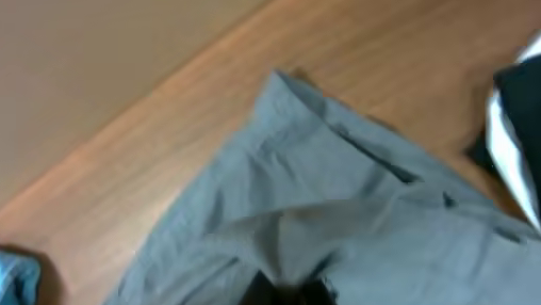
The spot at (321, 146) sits 31 cm from the camera.
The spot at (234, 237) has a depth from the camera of 34 cm.
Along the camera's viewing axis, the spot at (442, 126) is 27 cm out.
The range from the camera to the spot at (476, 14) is 27 cm.
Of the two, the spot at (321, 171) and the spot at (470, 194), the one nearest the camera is the spot at (470, 194).
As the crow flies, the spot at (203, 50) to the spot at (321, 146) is 19 cm.
